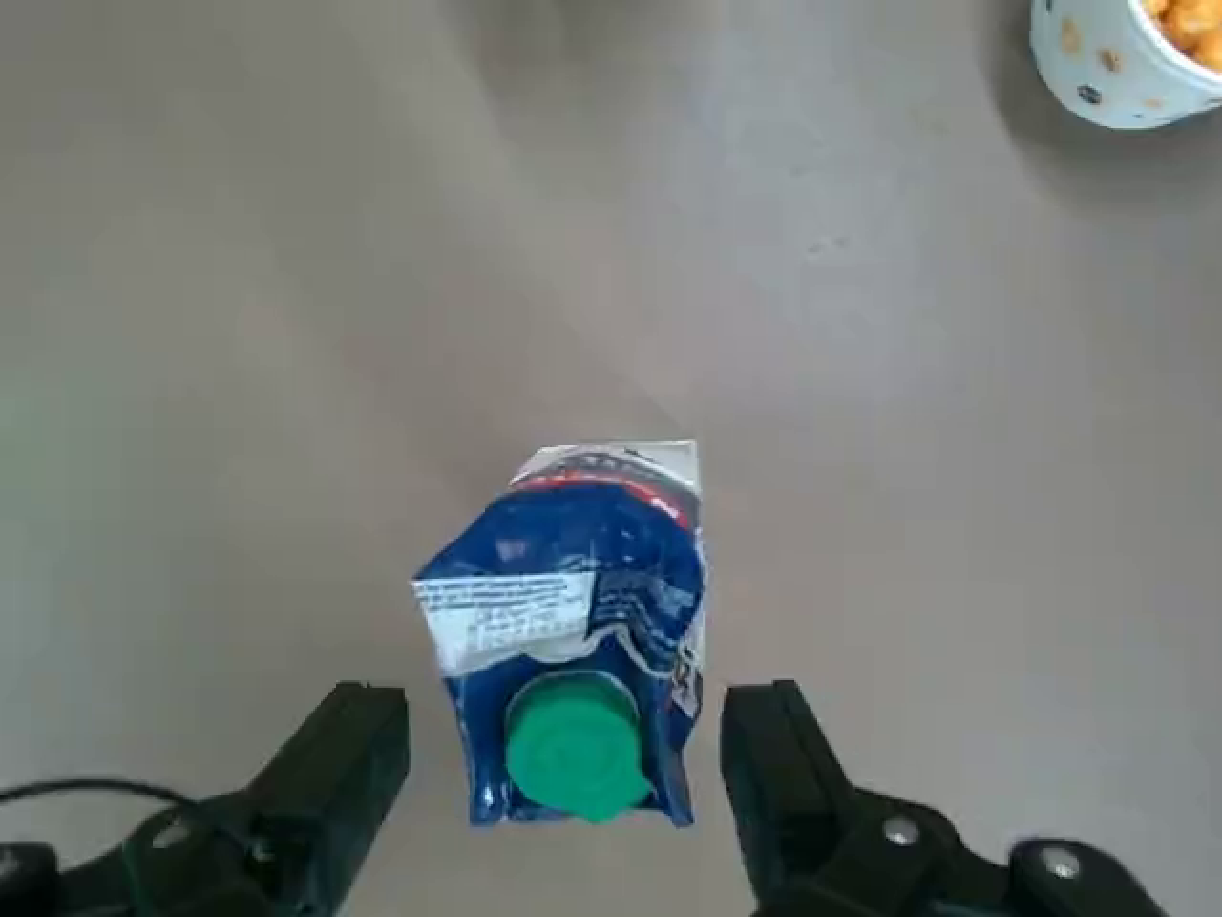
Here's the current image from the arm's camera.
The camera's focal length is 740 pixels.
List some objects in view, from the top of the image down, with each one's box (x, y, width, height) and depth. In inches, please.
white spotted cup: [1031, 0, 191, 130], 10.8 in
blue carton: [412, 441, 294, 386], 6.3 in

